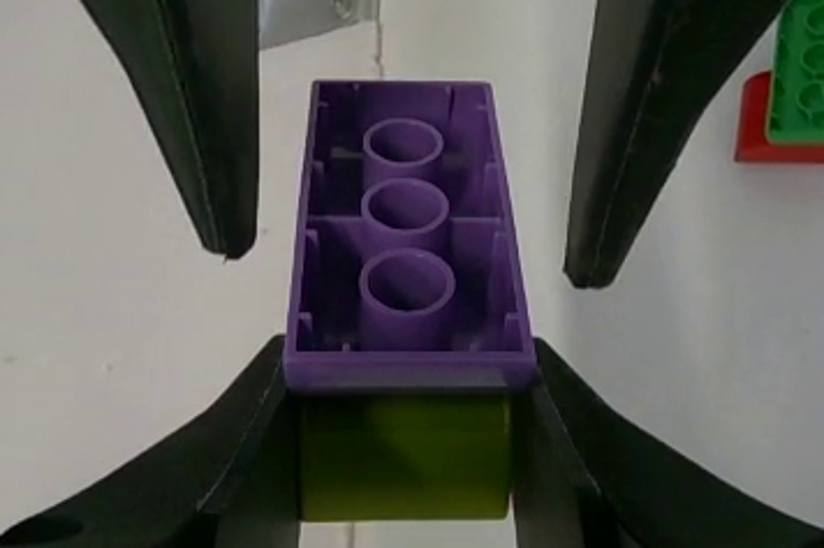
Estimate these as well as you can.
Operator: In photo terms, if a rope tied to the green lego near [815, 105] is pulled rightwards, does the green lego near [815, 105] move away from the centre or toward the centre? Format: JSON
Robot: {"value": "away from the centre"}
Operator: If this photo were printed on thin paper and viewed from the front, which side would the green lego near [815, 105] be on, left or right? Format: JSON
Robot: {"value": "right"}
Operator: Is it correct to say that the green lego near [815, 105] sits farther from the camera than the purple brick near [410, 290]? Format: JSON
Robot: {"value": "yes"}
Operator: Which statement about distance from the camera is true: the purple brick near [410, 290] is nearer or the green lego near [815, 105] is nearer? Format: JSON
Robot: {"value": "the purple brick is nearer"}
